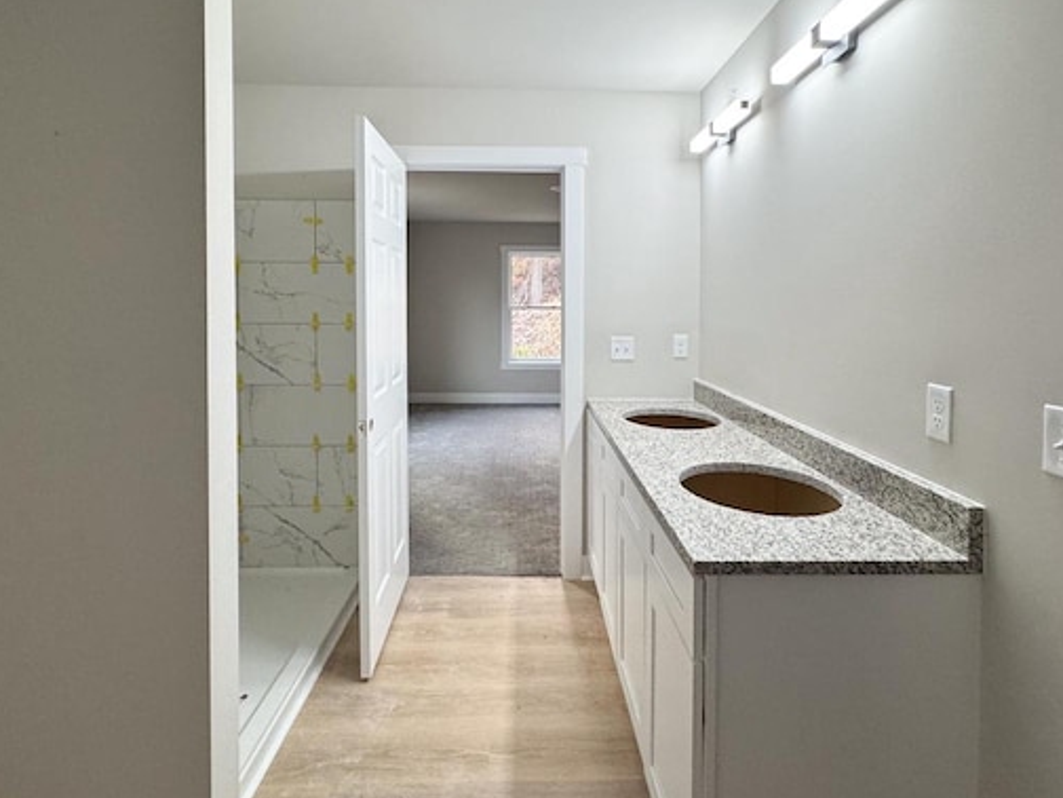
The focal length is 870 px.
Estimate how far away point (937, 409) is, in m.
1.81
